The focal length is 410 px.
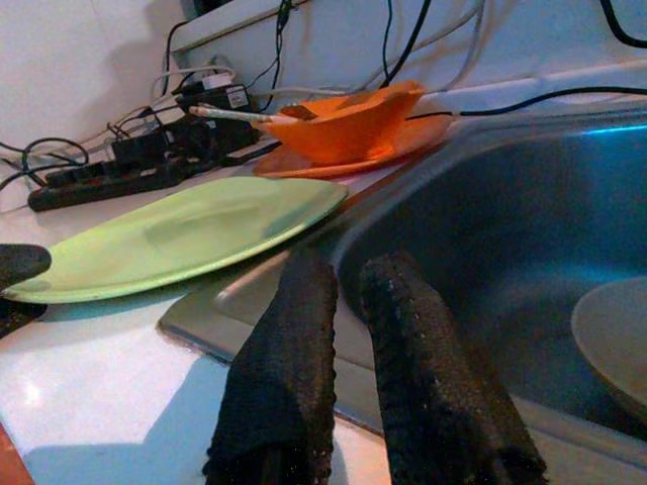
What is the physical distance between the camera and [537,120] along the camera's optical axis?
0.422 meters

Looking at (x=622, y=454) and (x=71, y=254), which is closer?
(x=622, y=454)

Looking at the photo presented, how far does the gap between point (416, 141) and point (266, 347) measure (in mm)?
385

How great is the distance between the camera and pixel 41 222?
0.569 meters

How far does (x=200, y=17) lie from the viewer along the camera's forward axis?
0.751 meters

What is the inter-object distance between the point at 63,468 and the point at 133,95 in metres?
0.797

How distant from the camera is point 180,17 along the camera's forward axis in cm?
83.1

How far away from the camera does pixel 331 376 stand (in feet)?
0.215

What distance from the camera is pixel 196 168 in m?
0.602

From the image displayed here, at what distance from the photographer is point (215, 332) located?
195 millimetres

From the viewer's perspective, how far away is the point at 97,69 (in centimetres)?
74.8

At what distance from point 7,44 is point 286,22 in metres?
0.467

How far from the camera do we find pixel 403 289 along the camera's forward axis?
3.19 inches

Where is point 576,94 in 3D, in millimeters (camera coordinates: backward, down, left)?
(-438, -155, -278)

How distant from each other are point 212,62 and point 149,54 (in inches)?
5.21

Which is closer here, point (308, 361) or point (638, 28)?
point (308, 361)

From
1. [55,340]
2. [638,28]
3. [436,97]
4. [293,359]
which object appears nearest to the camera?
[293,359]

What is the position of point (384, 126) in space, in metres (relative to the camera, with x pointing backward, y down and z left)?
(-0.391, -0.106, -0.059)

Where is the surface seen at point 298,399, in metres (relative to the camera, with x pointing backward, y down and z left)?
(-0.059, 0.024, 0.004)

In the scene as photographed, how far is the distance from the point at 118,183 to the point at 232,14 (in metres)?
0.355

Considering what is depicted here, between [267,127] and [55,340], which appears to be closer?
[55,340]

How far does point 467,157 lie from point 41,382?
37.5 centimetres

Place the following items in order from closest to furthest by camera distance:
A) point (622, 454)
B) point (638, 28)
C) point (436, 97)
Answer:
point (622, 454)
point (638, 28)
point (436, 97)
